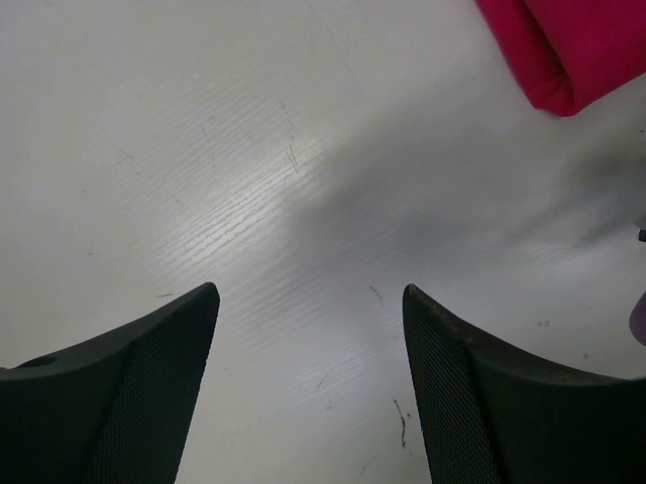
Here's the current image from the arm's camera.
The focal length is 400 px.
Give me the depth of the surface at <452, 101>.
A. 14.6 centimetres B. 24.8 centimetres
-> B. 24.8 centimetres
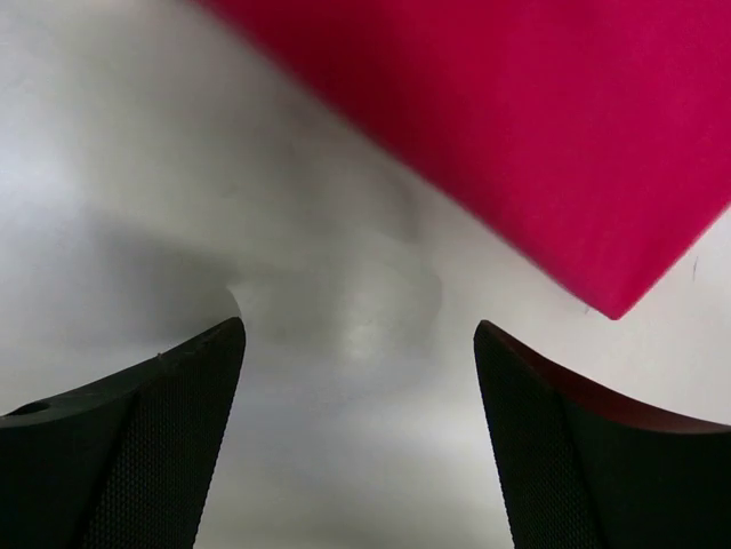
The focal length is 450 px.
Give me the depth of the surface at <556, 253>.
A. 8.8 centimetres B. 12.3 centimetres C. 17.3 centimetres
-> C. 17.3 centimetres
